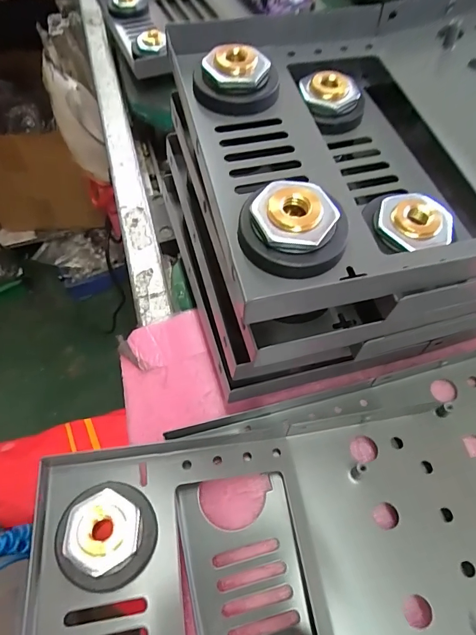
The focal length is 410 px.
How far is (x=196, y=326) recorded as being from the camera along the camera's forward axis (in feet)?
0.78

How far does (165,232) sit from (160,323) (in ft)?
0.34

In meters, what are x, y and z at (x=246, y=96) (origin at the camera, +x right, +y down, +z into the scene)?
(0.003, -0.093, 0.173)

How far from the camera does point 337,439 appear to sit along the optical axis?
0.20 metres

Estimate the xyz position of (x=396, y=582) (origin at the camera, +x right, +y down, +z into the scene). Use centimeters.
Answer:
(6.4, 10.7, 16.6)

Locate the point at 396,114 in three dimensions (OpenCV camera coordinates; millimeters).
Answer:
(92, -118, 238)

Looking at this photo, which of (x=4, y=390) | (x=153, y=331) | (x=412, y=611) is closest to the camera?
(x=412, y=611)

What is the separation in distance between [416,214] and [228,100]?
9.1 centimetres

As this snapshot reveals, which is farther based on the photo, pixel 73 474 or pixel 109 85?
pixel 109 85

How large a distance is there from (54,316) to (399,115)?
1.12 m

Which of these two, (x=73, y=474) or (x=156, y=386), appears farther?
(x=156, y=386)

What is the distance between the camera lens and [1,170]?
98.6cm

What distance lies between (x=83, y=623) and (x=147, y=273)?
184 millimetres

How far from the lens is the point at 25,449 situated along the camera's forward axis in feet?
1.26

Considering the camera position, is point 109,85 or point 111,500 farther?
point 109,85

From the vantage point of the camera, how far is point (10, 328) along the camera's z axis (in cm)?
116.4

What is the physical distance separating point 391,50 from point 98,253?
42.19 inches

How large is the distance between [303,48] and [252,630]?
0.26m

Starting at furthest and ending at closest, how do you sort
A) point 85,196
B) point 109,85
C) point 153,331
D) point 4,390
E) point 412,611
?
1. point 4,390
2. point 85,196
3. point 109,85
4. point 153,331
5. point 412,611

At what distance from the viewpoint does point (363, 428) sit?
199 millimetres

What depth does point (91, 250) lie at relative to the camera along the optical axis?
1134 millimetres

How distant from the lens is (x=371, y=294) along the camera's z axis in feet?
0.44

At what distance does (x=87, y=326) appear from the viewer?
1.16 m
